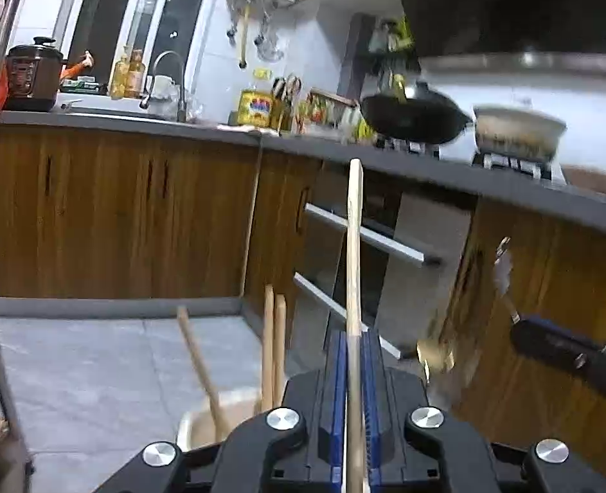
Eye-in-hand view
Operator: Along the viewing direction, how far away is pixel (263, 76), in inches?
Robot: Approx. 71.8 in
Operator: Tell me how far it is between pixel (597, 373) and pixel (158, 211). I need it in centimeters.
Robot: Approx. 149.4 cm
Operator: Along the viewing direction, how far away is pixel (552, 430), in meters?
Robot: Approx. 0.488 m
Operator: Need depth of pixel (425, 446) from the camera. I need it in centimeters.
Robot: Approx. 7.0 cm
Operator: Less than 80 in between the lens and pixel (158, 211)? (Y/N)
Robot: Y
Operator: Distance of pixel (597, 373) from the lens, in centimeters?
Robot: Approx. 12.7 cm
